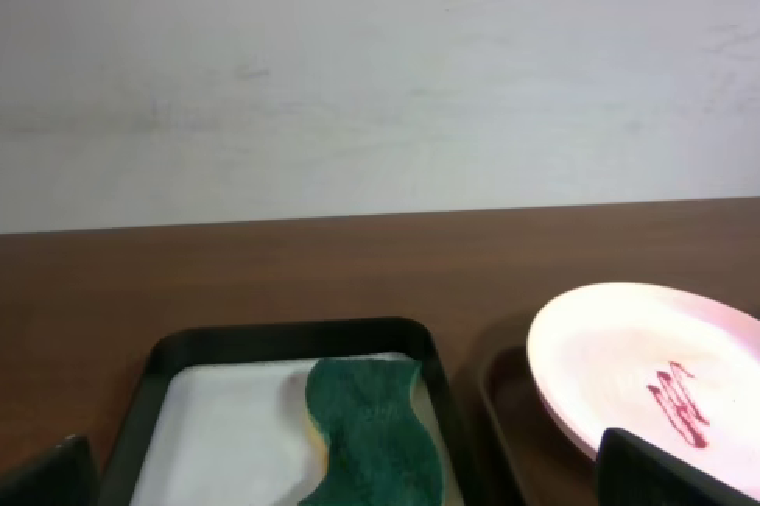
Q1. How far must I translate sideways so my jaws align with the green-and-yellow sponge at column 374, row 503 (mm)? Use signs: + is left.
A1. -13

Q2. Lining up with the tray at column 212, row 467 — what's the left/right and up/down move for the gripper (mm)? Positive means left and down.
A2. [78, 152]

Q3. Figure out if the end effector must move up or down in its own image frame to point at the green-and-yellow sponge at column 374, row 503.
A3. down

Q4. What forward distance along the gripper's axis separates the fingertips from the tray at column 212, row 467 (mm)?
A4. 143

Q5. How much farther forward along the gripper's axis is the green-and-yellow sponge at column 374, row 503 than the fingertips (mm)?
A5. 102

